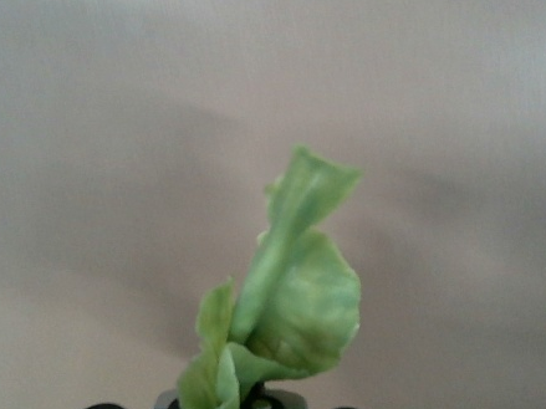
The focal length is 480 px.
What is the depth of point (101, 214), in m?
0.23
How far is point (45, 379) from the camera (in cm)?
25.5
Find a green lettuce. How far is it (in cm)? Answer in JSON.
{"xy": [287, 328], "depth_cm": 16.4}
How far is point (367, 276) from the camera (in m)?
0.22
